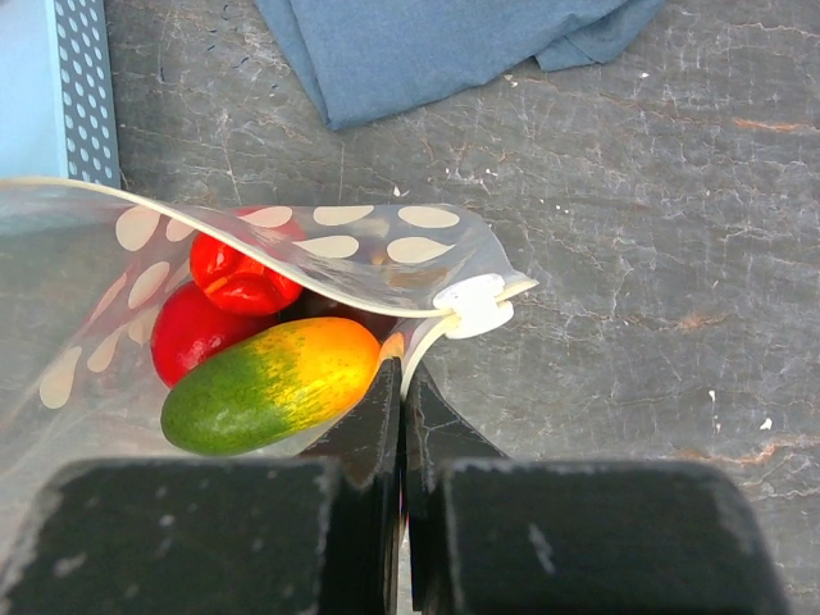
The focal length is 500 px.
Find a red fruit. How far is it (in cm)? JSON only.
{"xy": [192, 329], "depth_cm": 28.4}
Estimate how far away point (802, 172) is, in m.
0.395
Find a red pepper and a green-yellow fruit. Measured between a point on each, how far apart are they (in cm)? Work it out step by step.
Red pepper: pixel (246, 288), depth ≈ 26.6 cm
Green-yellow fruit: pixel (295, 377), depth ≈ 25.0 cm
Gap across the image ≈ 5.4 cm
Depth gap = 26.6 - 25.0 = 1.6 cm
Total distance = √(gap across the image² + depth gap²) = √(5.4² + 1.6²) = 5.6 cm
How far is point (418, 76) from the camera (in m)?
0.373
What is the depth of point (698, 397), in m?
0.376
